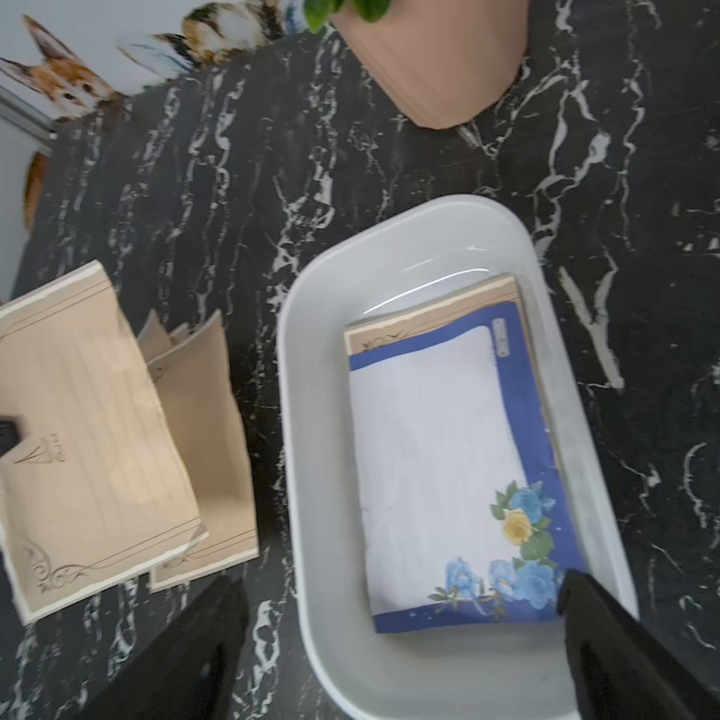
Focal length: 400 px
From the fingertips, the distance to the tan ruled sheet at x=86, y=498 comes to 26.4 centimetres.
